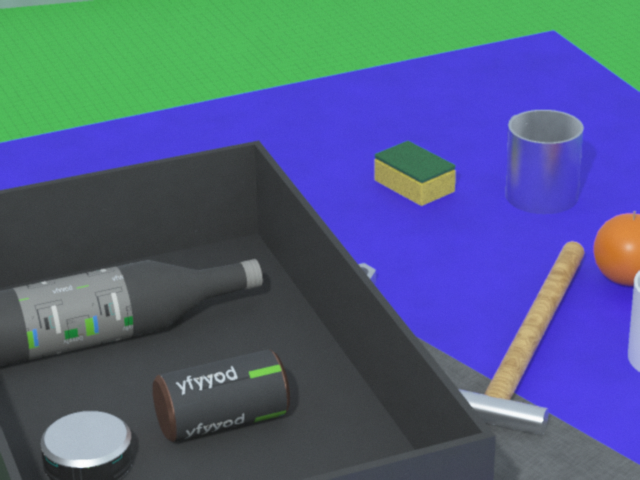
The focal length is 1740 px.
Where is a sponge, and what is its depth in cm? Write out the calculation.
Pixel: (414, 172)
Endpoints: (376, 153), (452, 192)
Apparent size = √((452 − 376)² + (192 − 153)²) = 85 px
Real size ≈ 10.5 cm
Depth = focal length × real size ÷ apparent size = 1740 × 10.5 ÷ 85 = 214.9 cm
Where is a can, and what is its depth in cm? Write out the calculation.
Pixel: (221, 395)
Endpoints: (156, 410), (286, 378)
Apparent size = √((286 − 156)² + (410 − 378)²) = 134 px
Real size ≈ 12.9 cm
Depth = focal length × real size ÷ apparent size = 1740 × 12.9 ÷ 134 = 167.5 cm
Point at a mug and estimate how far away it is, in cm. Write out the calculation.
Pixel: (543, 161)
Endpoints: (542, 213), (545, 110)
Apparent size = √((545 − 542)² + (213 − 110)²) = 103 px
Real size ≈ 12.8 cm
Depth = focal length × real size ÷ apparent size = 1740 × 12.8 ÷ 103 = 216.2 cm
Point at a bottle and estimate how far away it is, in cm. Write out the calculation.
Pixel: (108, 305)
Endpoints: (119, 266), (134, 335)
Apparent size = √((134 − 119)² + (335 − 266)²) = 71 px
Real size ≈ 7.3 cm
Depth = focal length × real size ÷ apparent size = 1740 × 7.3 ÷ 71 = 178.9 cm
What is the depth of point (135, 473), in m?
1.651
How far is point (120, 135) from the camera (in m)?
2.261
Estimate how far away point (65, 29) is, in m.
4.517
